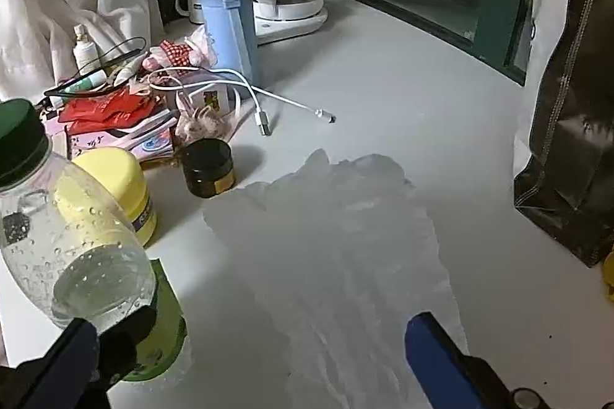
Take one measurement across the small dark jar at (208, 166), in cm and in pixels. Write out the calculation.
Actual size ~ 5.1 cm
Edges: (183, 175), (232, 159)
Apparent size = sqrt((232 - 183)**2 + (175 - 159)**2) = 52 px
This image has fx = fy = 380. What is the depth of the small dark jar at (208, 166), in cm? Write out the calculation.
Depth = focal length * actual size / apparent size = 380 * 5.1 / 52 = 37.3 cm
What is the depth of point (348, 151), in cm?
41.4
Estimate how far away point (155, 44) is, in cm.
63.3
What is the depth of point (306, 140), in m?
0.430
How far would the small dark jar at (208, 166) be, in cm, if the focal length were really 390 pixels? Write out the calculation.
Depth = focal length * actual size / apparent size = 390 * 5.1 / 52 = 38.2 cm
